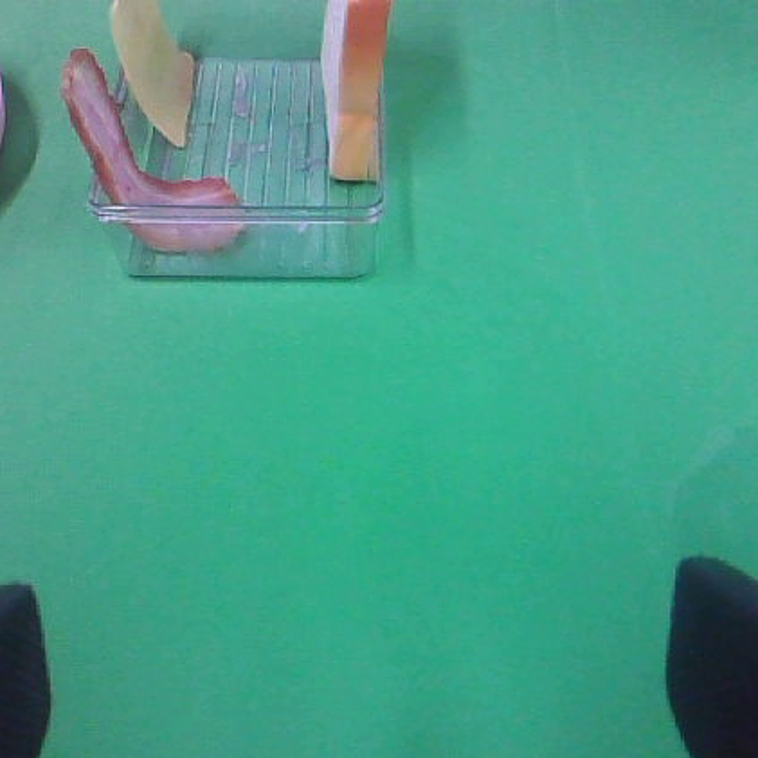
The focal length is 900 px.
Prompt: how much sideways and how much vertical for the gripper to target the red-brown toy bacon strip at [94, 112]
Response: left by 0.10 m; up by 0.05 m

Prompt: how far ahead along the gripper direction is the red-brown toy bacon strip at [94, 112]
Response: 0.32 m

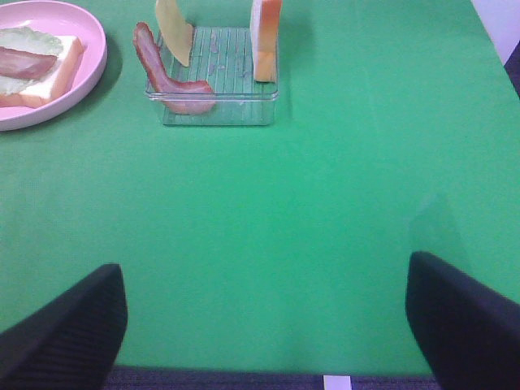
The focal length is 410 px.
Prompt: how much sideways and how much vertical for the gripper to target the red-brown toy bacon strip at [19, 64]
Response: left by 0.26 m; up by 0.03 m

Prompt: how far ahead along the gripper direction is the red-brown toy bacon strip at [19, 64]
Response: 0.37 m

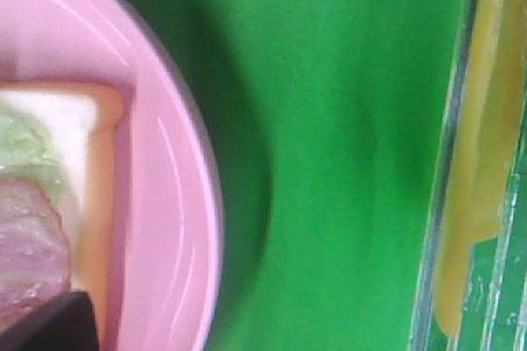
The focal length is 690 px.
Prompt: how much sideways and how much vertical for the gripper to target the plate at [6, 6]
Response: left by 0.11 m; up by 0.03 m

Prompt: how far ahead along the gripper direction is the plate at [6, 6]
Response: 0.14 m

